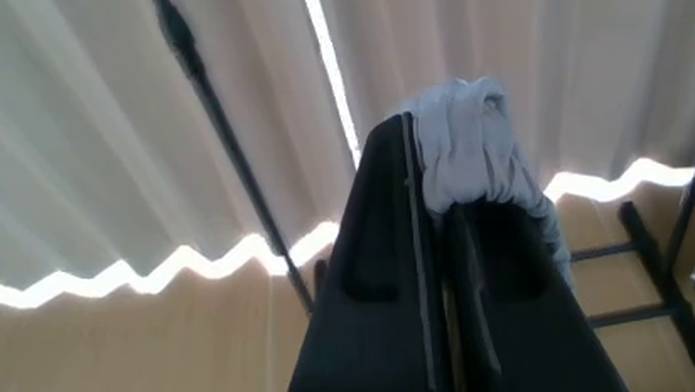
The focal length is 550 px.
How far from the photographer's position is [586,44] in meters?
1.03

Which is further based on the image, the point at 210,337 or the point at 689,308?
the point at 210,337

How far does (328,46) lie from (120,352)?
3.030ft

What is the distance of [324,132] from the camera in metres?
1.16

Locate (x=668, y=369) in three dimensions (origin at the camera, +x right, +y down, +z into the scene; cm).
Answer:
(63.1, 33.9, 105.9)

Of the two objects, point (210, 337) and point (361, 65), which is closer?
point (361, 65)

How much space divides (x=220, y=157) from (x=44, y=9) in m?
0.44

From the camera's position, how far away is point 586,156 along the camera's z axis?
4.168 feet

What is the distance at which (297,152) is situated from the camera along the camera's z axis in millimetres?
1256

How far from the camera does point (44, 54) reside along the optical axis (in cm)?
101.8

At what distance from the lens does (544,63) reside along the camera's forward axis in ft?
3.43

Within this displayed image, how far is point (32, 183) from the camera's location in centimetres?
124.0

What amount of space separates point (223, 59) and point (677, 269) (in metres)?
1.04

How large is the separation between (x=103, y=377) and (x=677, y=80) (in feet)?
4.80

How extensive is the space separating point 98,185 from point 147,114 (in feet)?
0.90

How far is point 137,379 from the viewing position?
134.9 centimetres

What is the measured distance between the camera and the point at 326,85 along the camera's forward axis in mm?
1072

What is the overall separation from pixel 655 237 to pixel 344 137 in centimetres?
74.7

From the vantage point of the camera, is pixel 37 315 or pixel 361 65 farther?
pixel 37 315

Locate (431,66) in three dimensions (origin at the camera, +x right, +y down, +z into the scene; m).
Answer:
(0.164, -0.250, 1.048)

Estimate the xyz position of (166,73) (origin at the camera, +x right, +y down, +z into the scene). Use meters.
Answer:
(-0.338, -0.232, 1.051)
